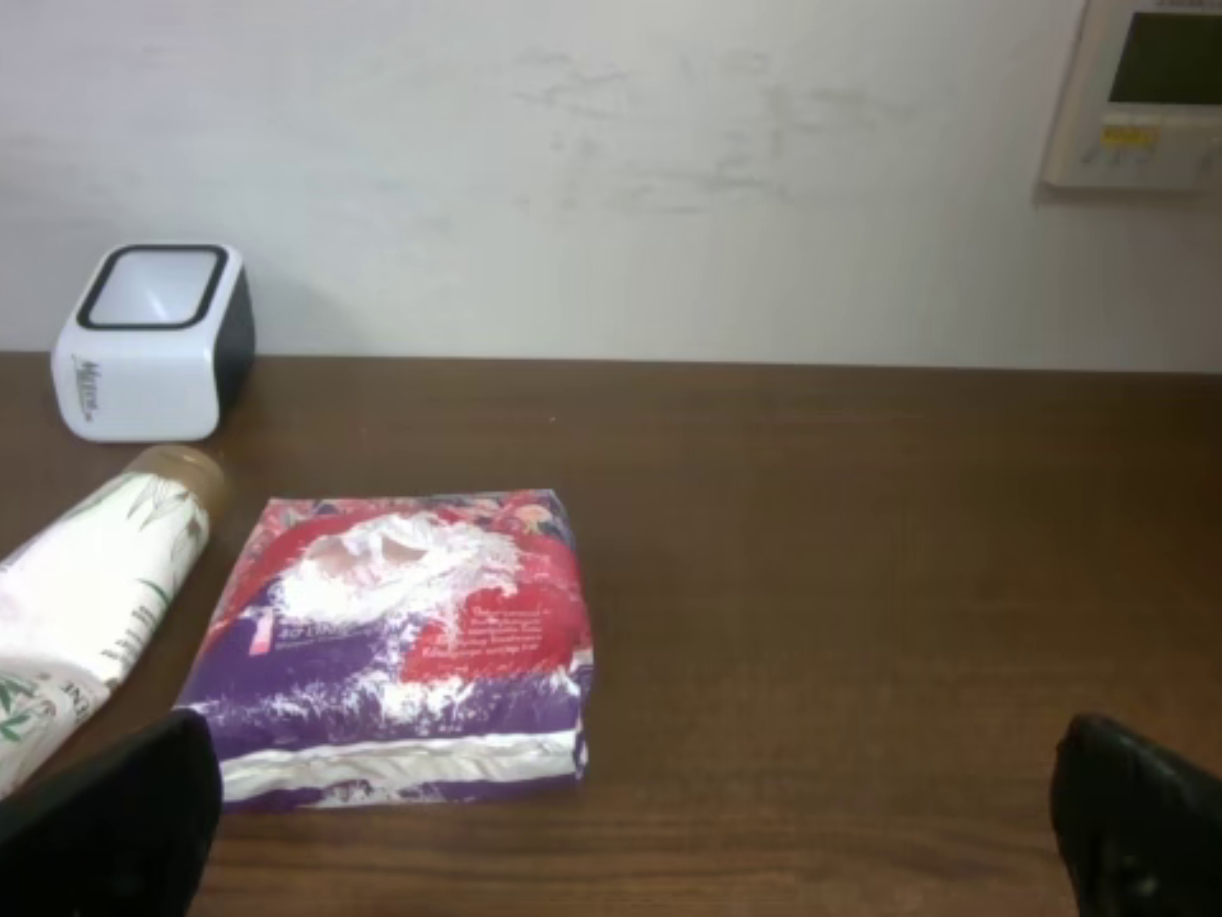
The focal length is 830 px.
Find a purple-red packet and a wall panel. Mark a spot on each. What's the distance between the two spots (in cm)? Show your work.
Purple-red packet: pixel (400, 648), depth ≈ 26.7 cm
Wall panel: pixel (1207, 92), depth ≈ 55.0 cm
Difference in the image plane ≈ 55.7 cm
Depth difference = 55.0 − 26.7 = 28.3 cm
Distance = √(difference in the image plane² + depth difference²) = √(55.7² + 28.3²) = 62.5 cm
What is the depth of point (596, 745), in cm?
31.0
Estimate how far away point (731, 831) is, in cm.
28.1
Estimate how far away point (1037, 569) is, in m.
0.422
